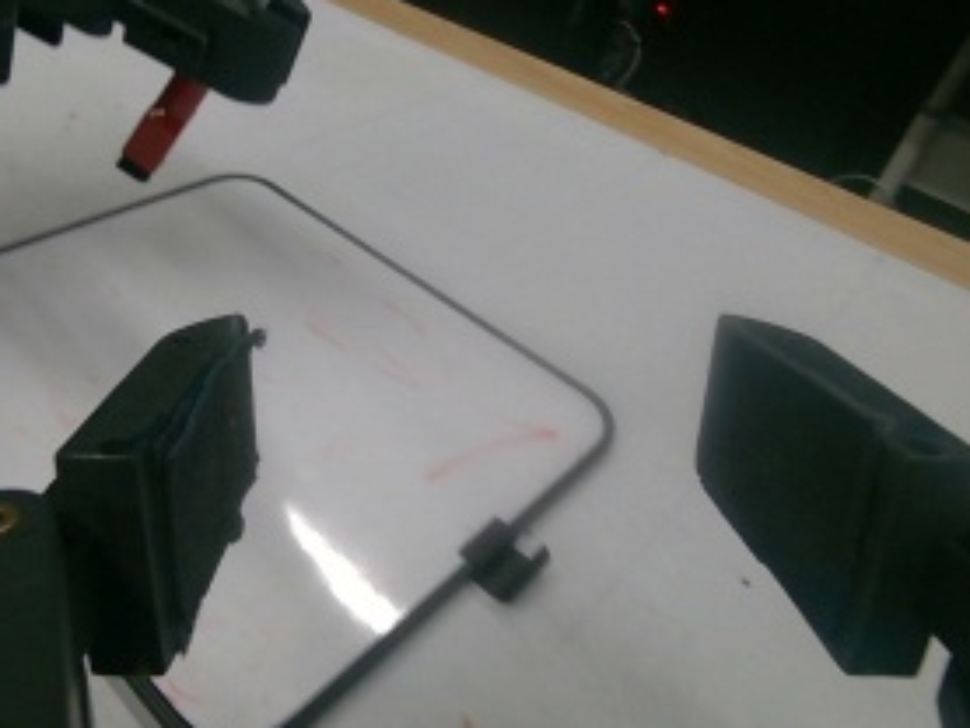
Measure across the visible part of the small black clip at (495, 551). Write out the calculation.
Real size ≈ 1.8 cm
Edges: (477, 533), (527, 583)
Size in the image = sqrt((527 - 477)^2 + (583 - 533)^2) = 71 px
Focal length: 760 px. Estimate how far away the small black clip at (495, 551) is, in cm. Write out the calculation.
Depth = focal length * real size / size in the image = 760 * 1.8 / 71 = 19.3 cm
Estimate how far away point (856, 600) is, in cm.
7.5
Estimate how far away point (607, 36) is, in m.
1.831
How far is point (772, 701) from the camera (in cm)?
18.6
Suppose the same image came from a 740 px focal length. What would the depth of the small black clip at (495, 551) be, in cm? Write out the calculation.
Depth = focal length * real size / size in the image = 740 * 1.8 / 71 = 18.8 cm
